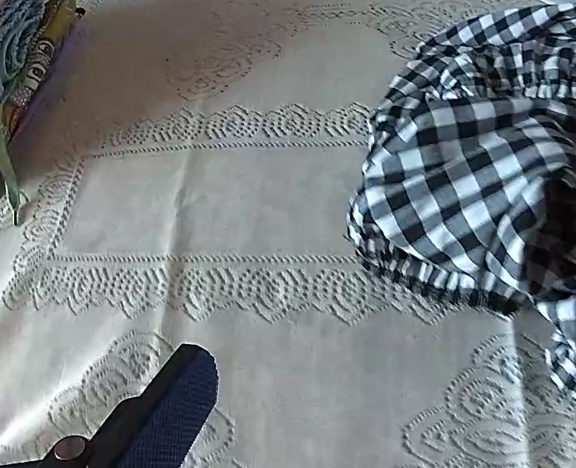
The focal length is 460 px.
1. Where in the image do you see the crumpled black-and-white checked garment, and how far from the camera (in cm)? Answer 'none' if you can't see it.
(x=547, y=171), 16 cm
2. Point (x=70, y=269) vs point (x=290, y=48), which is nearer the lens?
point (x=70, y=269)
